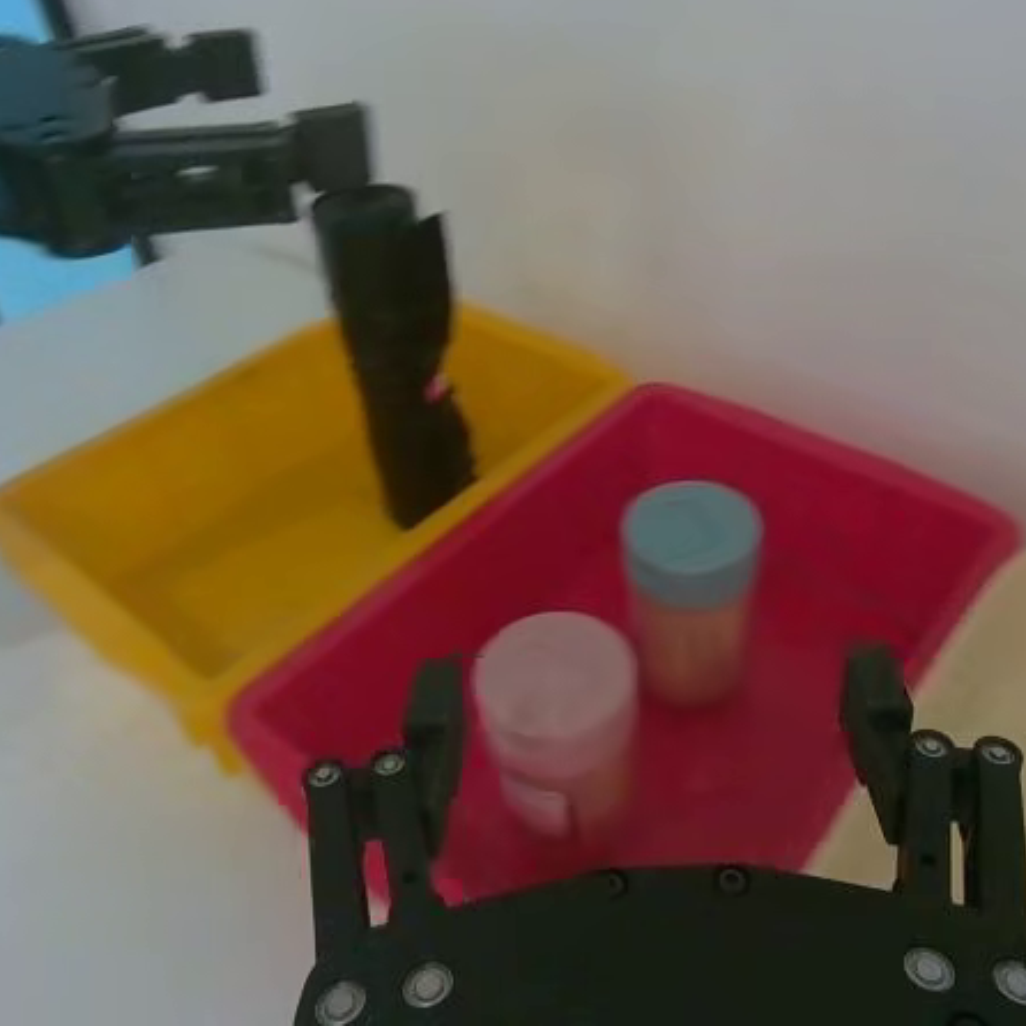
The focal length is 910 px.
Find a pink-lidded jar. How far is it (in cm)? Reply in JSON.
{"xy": [555, 675], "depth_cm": 28.7}
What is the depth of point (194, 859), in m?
0.328
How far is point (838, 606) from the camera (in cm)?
40.8
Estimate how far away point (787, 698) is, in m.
0.373
